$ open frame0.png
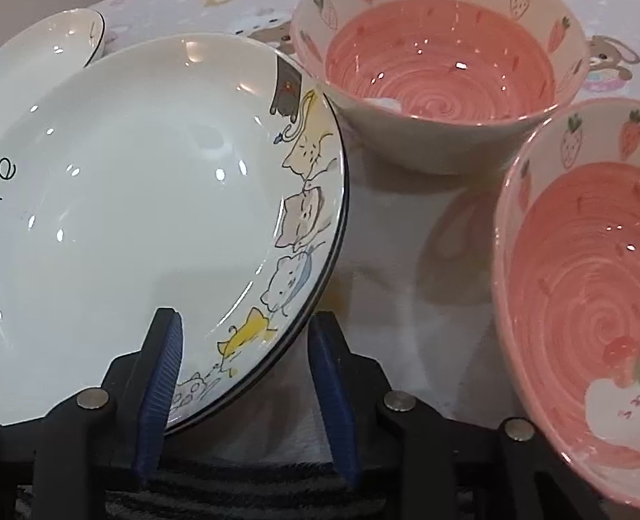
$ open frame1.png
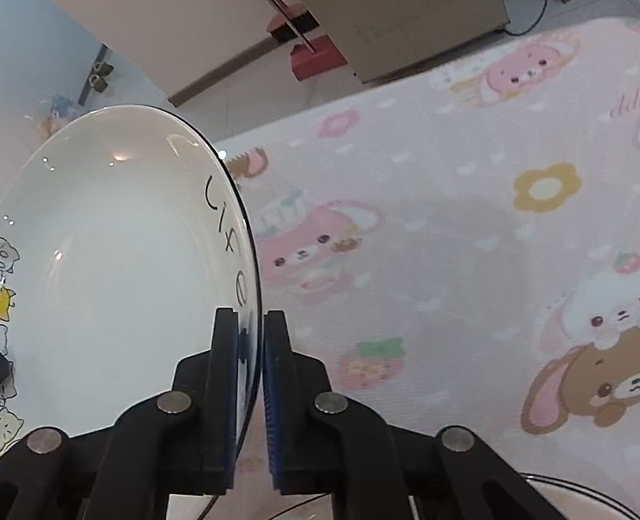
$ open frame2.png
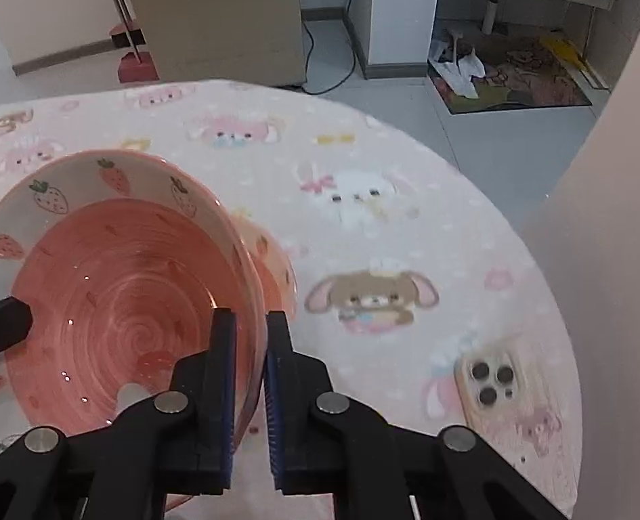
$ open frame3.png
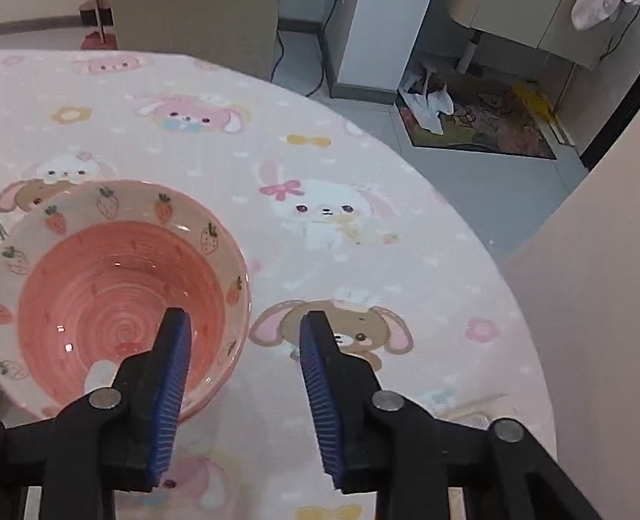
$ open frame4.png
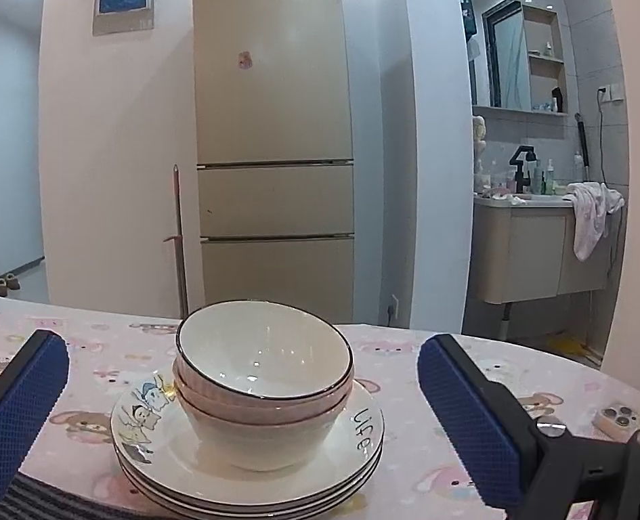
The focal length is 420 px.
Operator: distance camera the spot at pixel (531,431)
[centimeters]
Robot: about 7.2 centimetres
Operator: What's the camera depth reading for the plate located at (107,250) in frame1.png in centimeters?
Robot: about 17.7 centimetres
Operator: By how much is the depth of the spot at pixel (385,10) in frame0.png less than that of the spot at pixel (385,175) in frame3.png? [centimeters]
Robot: 14.0 centimetres
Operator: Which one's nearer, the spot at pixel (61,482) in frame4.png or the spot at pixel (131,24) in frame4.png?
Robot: the spot at pixel (61,482) in frame4.png
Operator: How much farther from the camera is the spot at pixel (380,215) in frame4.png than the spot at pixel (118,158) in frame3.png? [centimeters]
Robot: 165.7 centimetres
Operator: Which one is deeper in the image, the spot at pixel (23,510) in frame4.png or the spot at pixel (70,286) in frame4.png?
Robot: the spot at pixel (70,286) in frame4.png
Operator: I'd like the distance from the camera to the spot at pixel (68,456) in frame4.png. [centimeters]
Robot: about 27.1 centimetres
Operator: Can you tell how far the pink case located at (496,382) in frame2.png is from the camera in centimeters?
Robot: about 26.2 centimetres
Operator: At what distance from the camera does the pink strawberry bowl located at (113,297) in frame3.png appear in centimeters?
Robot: about 20.5 centimetres
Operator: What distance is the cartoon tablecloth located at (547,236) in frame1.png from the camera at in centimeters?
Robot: about 16.6 centimetres
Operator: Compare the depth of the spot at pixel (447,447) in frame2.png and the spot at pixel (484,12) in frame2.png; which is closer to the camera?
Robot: the spot at pixel (447,447) in frame2.png
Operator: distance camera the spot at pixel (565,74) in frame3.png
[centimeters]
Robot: about 164.4 centimetres
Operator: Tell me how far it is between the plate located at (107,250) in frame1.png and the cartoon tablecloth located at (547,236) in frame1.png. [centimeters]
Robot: about 20.1 centimetres
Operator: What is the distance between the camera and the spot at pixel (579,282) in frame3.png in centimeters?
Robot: about 36.2 centimetres
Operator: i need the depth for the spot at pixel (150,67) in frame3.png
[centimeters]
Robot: about 32.5 centimetres
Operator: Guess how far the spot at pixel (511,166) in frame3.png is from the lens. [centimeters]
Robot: about 148.7 centimetres
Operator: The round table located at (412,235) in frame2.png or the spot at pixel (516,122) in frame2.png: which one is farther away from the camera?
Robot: the spot at pixel (516,122) in frame2.png
